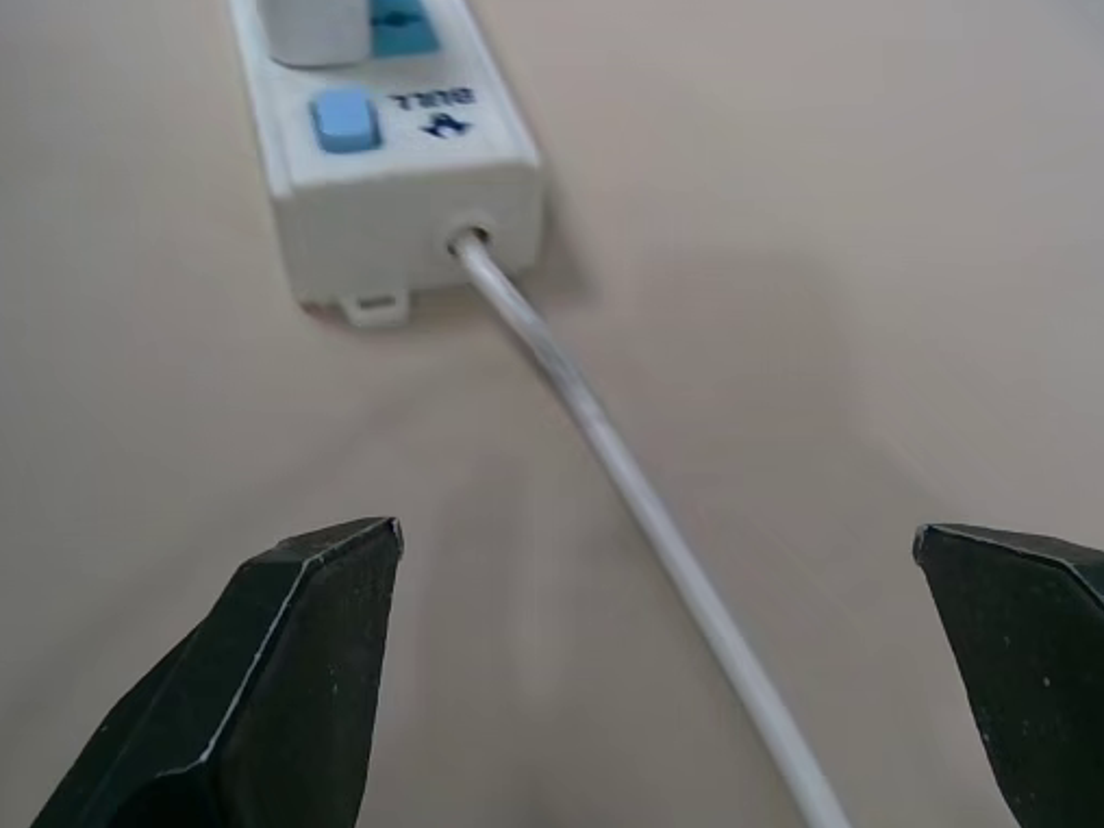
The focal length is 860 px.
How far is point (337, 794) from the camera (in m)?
0.079
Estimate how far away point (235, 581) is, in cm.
7.5
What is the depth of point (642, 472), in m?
0.180
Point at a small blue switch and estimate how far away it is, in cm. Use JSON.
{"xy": [346, 120], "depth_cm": 17.8}
